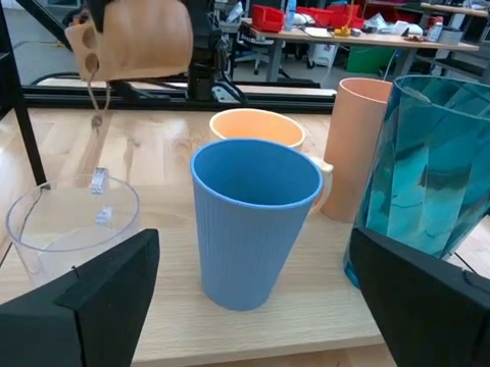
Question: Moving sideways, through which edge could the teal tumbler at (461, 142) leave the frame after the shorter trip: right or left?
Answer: right

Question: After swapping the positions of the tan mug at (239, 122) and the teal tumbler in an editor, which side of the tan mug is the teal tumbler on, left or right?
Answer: left

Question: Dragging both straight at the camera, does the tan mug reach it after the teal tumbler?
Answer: yes

